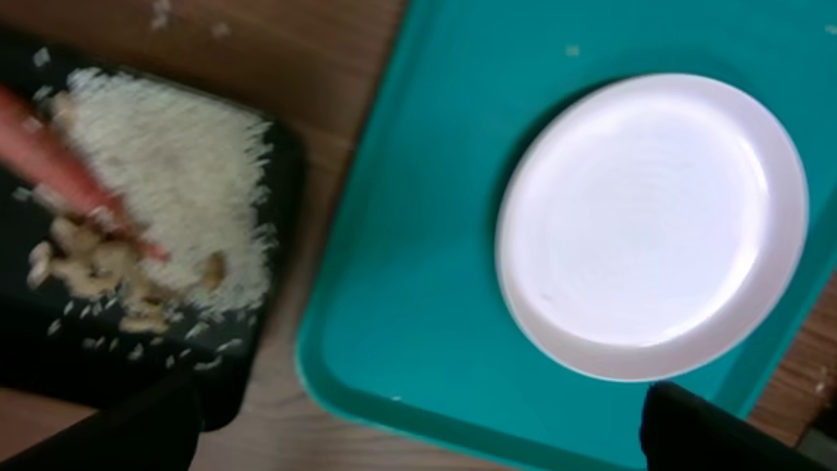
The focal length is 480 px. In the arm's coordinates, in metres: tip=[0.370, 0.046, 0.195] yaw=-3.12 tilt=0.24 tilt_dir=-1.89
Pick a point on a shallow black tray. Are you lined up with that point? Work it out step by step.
Shallow black tray: pixel (3, 351)
Where the gripper would land: (394, 209)
Offset right in the picture ≈ -0.229 m
Offset up in the picture ≈ -0.082 m
Picture right, in the arm's axes = (cos(yaw), sin(yaw)) = (cos(-3.12), sin(-3.12)) = (-1.000, -0.022)
Picture up, in the arm's axes = (-sin(yaw), cos(yaw)) = (0.022, -1.000)
Move = offset right * picture right + offset up * picture up = -0.229 * (-1.000, -0.022) + (-0.082) * (0.022, -1.000) = (0.227, 0.087) m
New position = tip + move = (0.370, 0.046) + (0.227, 0.087) = (0.597, 0.133) m
Length of the move = sqrt(0.227^2 + 0.087^2) = 0.243 m
Lined up (within 0.02 m)? 0.243 >= 0.02, so no
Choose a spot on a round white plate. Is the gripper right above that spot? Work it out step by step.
Round white plate: pixel (653, 220)
Where the gripper would land: (394, 209)
Offset right in the picture ≈ 0.161 m
Offset up in the picture ≈ -0.007 m
Picture right, in the arm's axes = (cos(yaw), sin(yaw)) = (cos(-3.12), sin(-3.12)) = (-1.000, -0.022)
Picture up, in the arm's axes = (-sin(yaw), cos(yaw)) = (0.022, -1.000)
Move = offset right * picture right + offset up * picture up = 0.161 * (-1.000, -0.022) + (-0.007) * (0.022, -1.000) = (-0.161, 0.003) m
New position = tip + move = (0.370, 0.046) + (-0.161, 0.003) = (0.209, 0.049) m
Length of the move = sqrt((-0.161)^2 + 0.003^2) = 0.161 m
Lined up (within 0.02 m)? 0.161 >= 0.02, so no
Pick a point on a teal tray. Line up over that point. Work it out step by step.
Teal tray: pixel (529, 31)
Where the gripper would land: (394, 209)
Offset right in the picture ≈ 0.074 m
Offset up in the picture ≈ 0.099 m
Picture right, in the arm's axes = (cos(yaw), sin(yaw)) = (cos(-3.12), sin(-3.12)) = (-1.000, -0.022)
Picture up, in the arm's axes = (-sin(yaw), cos(yaw)) = (0.022, -1.000)
Move = offset right * picture right + offset up * picture up = 0.074 * (-1.000, -0.022) + 0.099 * (0.022, -1.000) = (-0.072, -0.101) m
New position = tip + move = (0.370, 0.046) + (-0.072, -0.101) = (0.298, -0.055) m
Length of the move = sqrt((-0.072)^2 + (-0.101)^2) = 0.124 m
Lined up before the move (within 0.02 m)? 0.124 >= 0.02, so no
